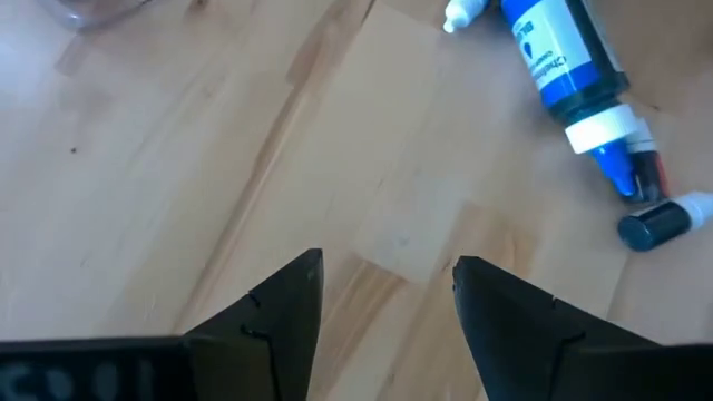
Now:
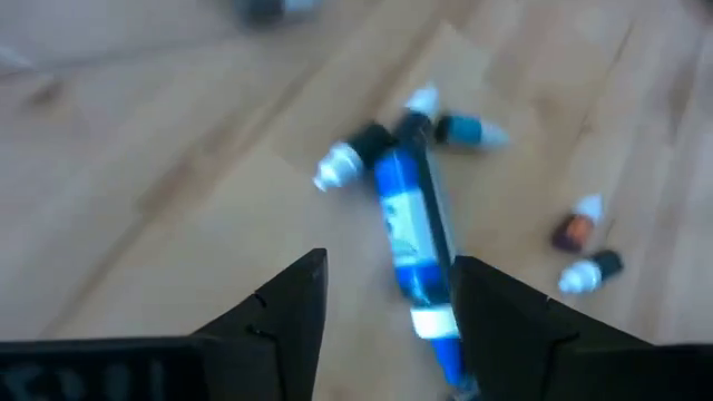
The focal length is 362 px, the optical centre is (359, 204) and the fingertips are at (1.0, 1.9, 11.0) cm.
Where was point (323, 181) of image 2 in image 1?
[451, 20]
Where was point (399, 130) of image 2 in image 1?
out of view
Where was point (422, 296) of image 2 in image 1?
[577, 106]
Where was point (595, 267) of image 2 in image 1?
out of view
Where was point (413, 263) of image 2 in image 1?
[563, 73]
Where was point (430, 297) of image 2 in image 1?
[586, 104]
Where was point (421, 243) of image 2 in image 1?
[568, 48]
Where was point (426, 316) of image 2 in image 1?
[582, 126]
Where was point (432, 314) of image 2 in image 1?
[590, 121]
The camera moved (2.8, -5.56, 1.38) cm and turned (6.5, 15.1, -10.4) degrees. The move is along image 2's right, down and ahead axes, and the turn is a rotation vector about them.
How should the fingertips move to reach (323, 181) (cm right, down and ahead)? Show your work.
Same point in image 1: (451, 20)
Lens distortion: small
With the camera's turn undone = (451, 20) rotated by (-6.5, -15.1, 10.4) degrees = (377, 84)
Parallax in y = 84 - 181 = -97 px
Pixels from centre = 84 - 204 = -120 px
Depth = (focal length * move down - pixels from centre * move ahead) / parallax = (362 * (-5.56) - (-120) * 1.38) / (-97) = (-2012.72 - (-165.6)) / (-97) = -1847.12 / (-97) = 19.0 cm
Right of the camera = (x - centre x) * depth / focal length = (323 - 359) * 19.0 / 362 = -1.9 cm
Down from the camera = (y - centre y) * depth / focal length = (181 - 204) * 19.0 / 362 = -1.2 cm
Offset = (right, down, depth) - fingertips = (-1.9, -1.2, 19.0) - (1.0, 1.9, 11.0) = (-2.9, -3.1, 8.0) cm
Would closing now pinch that exact spot? no
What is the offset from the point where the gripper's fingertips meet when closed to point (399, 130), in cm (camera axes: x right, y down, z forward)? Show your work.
Same point in image 1: out of view, so can't triangulate
Depth by eye ≈ 20.6 cm
Right of the camera = (x - centre x) * depth / focal length = (399 - 359) * 20.6 / 362 = 2.3 cm
Down from the camera = (y - centre y) * depth / focal length = (130 - 204) * 20.6 / 362 = -4.2 cm
Offset = (right, down, depth) - fingertips = (2.3, -4.2, 20.6) - (1.0, 1.9, 11.0) = (1.3, -6.1, 9.6) cm
Would closing now pinch that exact spot? no
